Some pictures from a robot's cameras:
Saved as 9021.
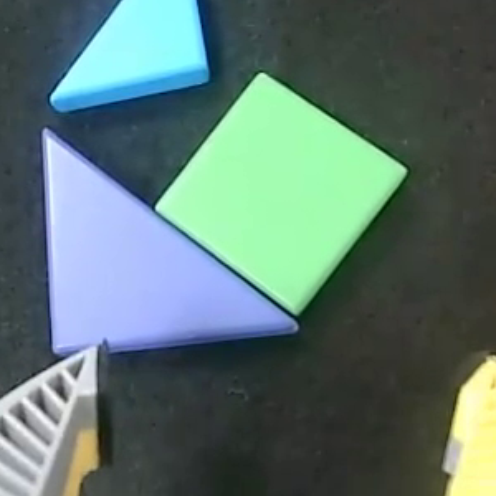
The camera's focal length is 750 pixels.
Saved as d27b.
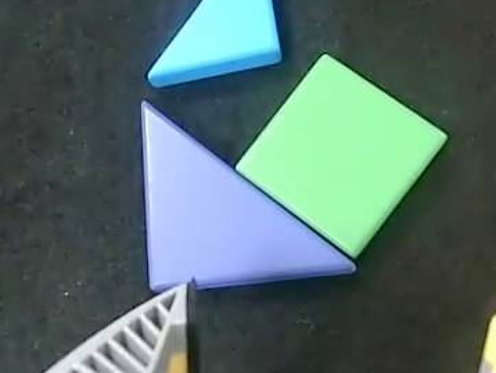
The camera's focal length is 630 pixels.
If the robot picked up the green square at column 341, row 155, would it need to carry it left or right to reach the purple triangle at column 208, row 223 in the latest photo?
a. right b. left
b
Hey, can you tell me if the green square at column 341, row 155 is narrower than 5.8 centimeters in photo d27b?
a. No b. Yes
b
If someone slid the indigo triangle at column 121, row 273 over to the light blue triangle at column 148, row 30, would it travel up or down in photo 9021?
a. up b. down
a
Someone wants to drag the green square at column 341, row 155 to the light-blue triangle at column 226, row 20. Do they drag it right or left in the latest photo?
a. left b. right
a
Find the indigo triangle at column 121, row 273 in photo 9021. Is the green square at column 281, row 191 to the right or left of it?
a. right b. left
a
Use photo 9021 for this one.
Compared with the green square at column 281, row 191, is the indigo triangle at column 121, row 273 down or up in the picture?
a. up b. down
b
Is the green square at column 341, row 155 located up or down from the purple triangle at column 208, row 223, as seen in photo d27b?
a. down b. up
b
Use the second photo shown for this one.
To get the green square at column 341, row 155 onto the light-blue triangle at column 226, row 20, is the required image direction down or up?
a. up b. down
a
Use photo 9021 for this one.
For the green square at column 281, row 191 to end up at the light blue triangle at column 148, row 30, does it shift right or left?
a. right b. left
b
